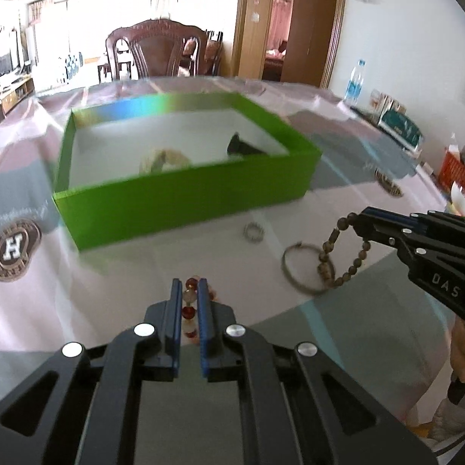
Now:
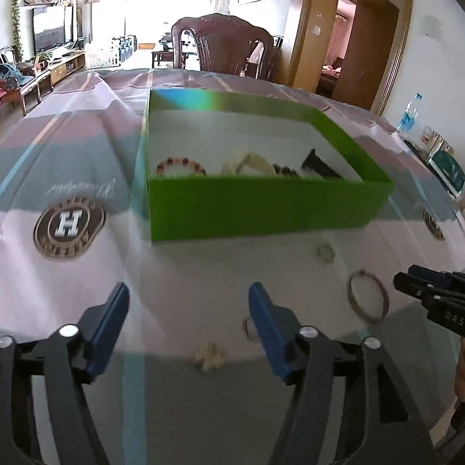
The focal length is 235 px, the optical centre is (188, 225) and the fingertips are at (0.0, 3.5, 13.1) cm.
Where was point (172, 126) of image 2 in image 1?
[95, 140]
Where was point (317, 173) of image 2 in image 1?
[240, 155]
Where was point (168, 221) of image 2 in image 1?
[89, 230]
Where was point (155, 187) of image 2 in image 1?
[65, 203]
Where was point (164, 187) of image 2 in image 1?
[75, 200]
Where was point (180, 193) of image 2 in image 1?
[94, 202]
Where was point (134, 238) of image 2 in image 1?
[64, 250]
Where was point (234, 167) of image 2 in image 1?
[147, 167]
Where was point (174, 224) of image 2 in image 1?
[95, 231]
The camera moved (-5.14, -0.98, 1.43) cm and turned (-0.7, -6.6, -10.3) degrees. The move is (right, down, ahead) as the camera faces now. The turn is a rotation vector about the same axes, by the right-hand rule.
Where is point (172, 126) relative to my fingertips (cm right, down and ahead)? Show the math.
Match in image 1: (95, 140)
Lens distortion: too large to triangulate
Depth ≈ 32.4 cm
Right of the camera ≈ -2.3 cm
Down from the camera ≈ -14.7 cm
From the fingertips = (right, down, depth) − fingertips = (-2.3, -14.7, 32.4) − (0.0, 3.5, 13.1) = (-2.3, -18.2, 19.3) cm
Between the fingers? no
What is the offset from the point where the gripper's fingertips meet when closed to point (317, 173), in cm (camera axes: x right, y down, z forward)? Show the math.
Match in image 1: (240, 155)
Lens distortion: too large to triangulate
Depth ≈ 28.3 cm
Right of the camera ≈ 17.9 cm
Down from the camera ≈ -7.3 cm
From the fingertips = (right, down, depth) − fingertips = (17.9, -7.3, 28.3) − (0.0, 3.5, 13.1) = (17.9, -10.8, 15.2) cm
Between the fingers? no
